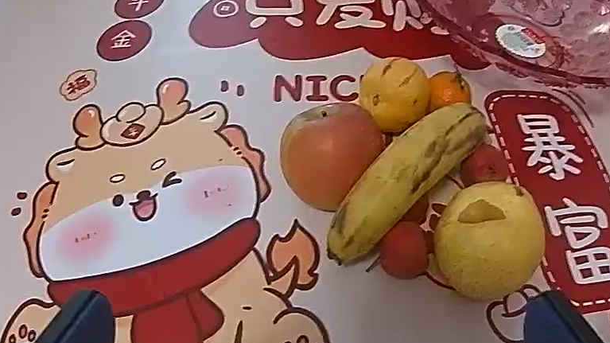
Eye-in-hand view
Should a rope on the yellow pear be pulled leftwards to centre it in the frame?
yes
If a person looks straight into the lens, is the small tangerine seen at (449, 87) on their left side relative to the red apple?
yes
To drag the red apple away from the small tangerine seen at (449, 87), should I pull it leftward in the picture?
yes
